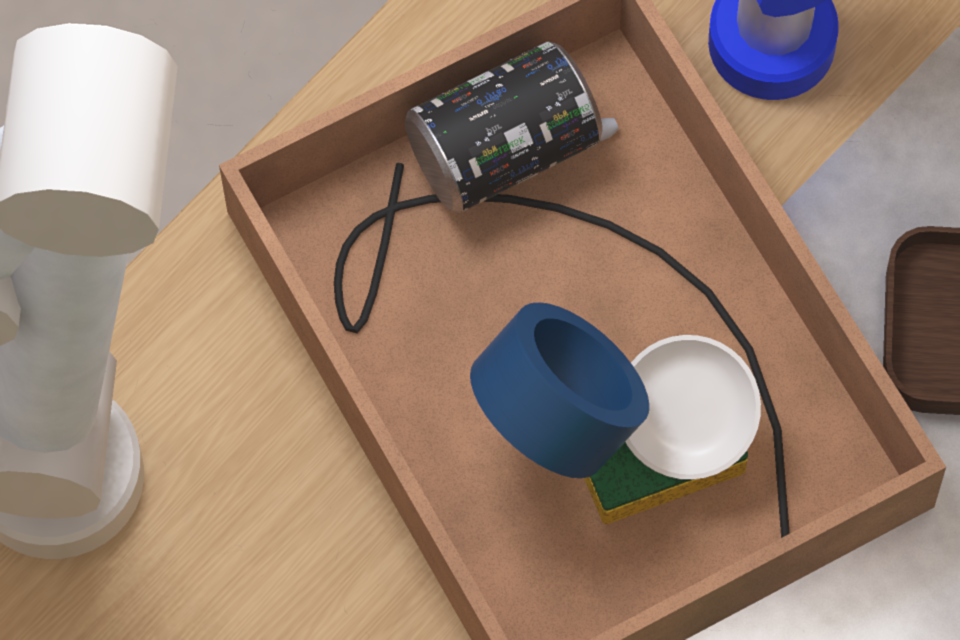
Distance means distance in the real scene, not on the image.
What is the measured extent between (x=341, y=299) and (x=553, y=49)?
0.212m

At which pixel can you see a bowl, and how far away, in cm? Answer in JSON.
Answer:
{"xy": [695, 407], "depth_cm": 242.4}

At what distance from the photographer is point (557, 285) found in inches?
98.68

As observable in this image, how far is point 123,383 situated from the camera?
2.489 m

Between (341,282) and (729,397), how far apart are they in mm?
271

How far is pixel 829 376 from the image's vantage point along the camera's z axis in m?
2.480

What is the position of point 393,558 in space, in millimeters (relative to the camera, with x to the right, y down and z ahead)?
(-55, 151, 2442)

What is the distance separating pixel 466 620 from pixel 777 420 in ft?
0.796

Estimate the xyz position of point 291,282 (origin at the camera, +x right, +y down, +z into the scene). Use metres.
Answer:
(-0.119, -0.024, 2.431)

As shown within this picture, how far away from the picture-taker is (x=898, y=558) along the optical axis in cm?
243.7

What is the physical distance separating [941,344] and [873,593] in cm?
17.5

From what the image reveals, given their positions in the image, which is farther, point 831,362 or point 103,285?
point 831,362

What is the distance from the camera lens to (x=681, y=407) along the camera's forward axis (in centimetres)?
242.5

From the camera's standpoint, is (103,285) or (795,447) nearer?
(103,285)

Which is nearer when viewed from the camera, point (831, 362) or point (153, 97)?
point (153, 97)

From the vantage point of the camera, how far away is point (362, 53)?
257.7 cm

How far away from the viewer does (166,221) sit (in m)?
3.284

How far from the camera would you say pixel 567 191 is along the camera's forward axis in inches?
99.67
